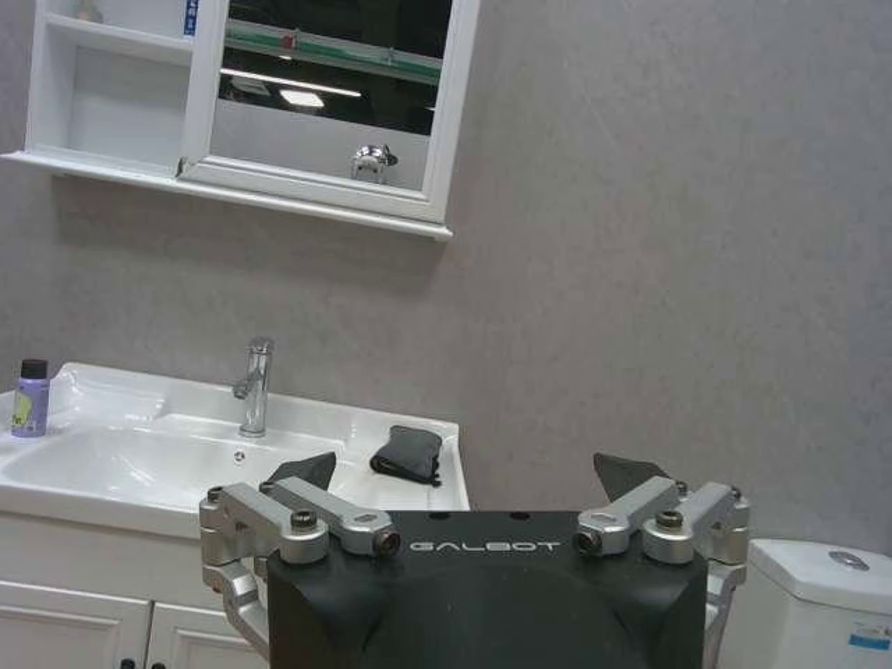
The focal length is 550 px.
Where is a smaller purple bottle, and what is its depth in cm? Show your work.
Position in the image: (32, 390)
Endpoints: (28, 436), (34, 359)
Span in pixels = √((34 - 28)² + (436 - 359)²) = 77 px
True span ≈ 12.0 cm
Depth = focal length · true span / span in pixels = 550 · 12.0 / 77 = 85.7 cm
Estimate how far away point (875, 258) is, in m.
1.090
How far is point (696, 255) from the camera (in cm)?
108.1
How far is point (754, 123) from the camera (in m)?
1.053
